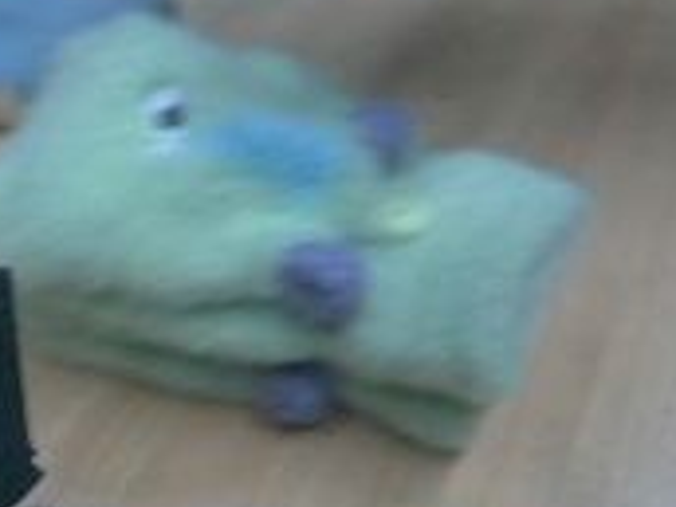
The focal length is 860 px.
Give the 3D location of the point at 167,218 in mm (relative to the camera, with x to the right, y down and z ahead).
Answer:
(-31, -6, 155)

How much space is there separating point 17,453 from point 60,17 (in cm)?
20.2

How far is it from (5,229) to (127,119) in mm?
30

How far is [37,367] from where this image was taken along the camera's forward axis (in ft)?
0.591

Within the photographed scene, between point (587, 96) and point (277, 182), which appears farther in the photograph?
point (587, 96)

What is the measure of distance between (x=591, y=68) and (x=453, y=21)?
1.96 inches

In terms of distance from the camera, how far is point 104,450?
0.543ft

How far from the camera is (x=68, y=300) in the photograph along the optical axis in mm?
161

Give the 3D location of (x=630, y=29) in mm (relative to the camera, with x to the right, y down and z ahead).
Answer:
(101, -77, 296)

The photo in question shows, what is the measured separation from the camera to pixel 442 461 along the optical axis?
0.545ft

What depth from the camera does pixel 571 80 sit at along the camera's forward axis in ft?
0.889

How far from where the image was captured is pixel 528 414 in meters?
0.175

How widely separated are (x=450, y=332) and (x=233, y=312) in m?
0.040

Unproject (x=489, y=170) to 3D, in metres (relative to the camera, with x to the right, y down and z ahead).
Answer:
(0.030, -0.016, 0.172)

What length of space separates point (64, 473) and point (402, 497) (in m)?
0.065

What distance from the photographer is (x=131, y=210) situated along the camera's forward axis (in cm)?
15.5

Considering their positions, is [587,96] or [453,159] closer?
[453,159]

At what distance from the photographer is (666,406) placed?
177 millimetres

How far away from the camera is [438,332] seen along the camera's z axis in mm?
157

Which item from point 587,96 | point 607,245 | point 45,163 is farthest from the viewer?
point 587,96

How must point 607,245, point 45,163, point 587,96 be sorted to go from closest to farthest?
point 45,163 < point 607,245 < point 587,96

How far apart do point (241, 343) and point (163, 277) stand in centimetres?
2.0
